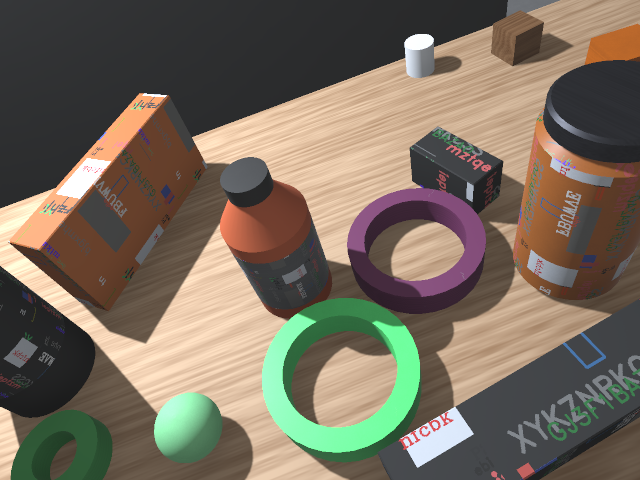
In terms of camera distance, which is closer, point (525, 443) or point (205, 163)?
point (525, 443)

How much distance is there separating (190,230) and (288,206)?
0.591ft

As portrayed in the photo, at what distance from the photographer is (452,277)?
333 millimetres

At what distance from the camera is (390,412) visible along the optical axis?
286 mm

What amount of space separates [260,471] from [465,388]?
14.2 cm

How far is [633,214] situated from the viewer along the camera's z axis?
0.254 meters

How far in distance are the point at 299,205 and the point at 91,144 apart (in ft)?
2.077

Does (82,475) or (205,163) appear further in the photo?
(205,163)

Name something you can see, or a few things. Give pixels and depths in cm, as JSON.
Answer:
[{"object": "box", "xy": [114, 203], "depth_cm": 39.5}, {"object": "cylinder", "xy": [419, 55], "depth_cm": 49.6}]

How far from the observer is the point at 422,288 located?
333 mm

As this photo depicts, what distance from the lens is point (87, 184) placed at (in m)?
0.374

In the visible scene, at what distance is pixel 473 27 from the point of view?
0.855 m

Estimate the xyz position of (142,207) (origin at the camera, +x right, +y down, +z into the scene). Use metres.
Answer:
(-0.158, -0.029, 0.424)

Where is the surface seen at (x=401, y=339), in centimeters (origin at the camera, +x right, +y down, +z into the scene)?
(5.4, 6.5, 31.3)

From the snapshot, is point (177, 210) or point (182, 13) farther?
point (182, 13)

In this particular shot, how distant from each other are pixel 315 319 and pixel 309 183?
0.162 meters

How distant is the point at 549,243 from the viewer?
0.959 ft

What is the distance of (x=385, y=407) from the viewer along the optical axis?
28.9 centimetres
